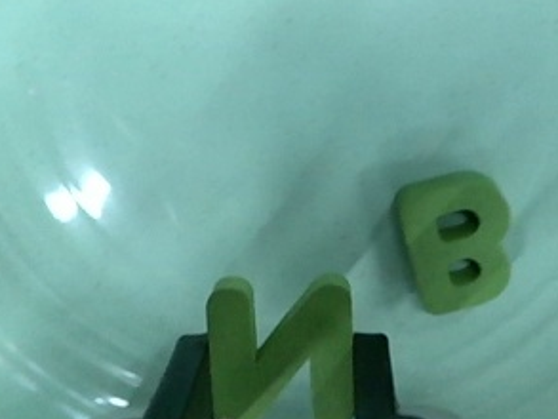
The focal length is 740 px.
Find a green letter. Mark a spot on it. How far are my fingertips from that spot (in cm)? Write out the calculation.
Where the fingertips would meet: pixel (281, 374), depth ≈ 16.4 cm
Green letter: pixel (311, 336), depth ≈ 14.6 cm
Forward = object depth - fingertip depth = 14.6 - 16.4 = -1.8 cm
Right of the fingertips ≈ 0.7 cm
Down from the fingertips ≈ -1.4 cm
Distance = √(forward² + right² + down²) = √((-1.8)² + 0.7² + (-1.4)²) = 2.4 cm
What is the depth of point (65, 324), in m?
0.173
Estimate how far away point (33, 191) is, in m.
0.171
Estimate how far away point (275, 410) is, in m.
0.175
